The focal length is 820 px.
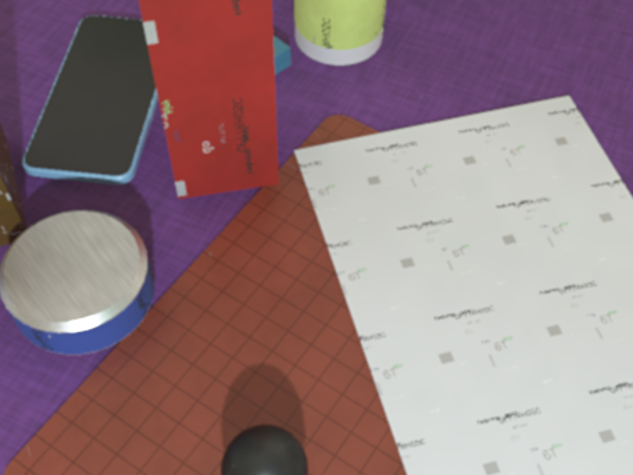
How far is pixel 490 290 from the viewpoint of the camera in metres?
0.510

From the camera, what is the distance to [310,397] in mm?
467

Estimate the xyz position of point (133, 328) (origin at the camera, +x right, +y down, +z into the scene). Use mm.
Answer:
(-108, 54, 485)

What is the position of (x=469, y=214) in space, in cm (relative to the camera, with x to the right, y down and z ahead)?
(10.2, -1.5, 54.4)

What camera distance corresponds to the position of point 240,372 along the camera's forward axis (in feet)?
1.559

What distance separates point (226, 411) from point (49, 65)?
316mm

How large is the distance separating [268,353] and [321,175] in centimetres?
13.9

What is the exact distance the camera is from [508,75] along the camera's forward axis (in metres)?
0.625

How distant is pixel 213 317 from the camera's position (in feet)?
1.629

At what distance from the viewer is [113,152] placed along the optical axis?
564 millimetres

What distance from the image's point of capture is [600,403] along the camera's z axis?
467 millimetres

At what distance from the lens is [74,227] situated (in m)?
0.491

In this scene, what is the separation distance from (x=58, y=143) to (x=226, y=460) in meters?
0.271

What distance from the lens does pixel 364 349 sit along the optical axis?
48.5 centimetres

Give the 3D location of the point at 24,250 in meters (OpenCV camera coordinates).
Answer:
(-0.170, 0.008, 0.481)
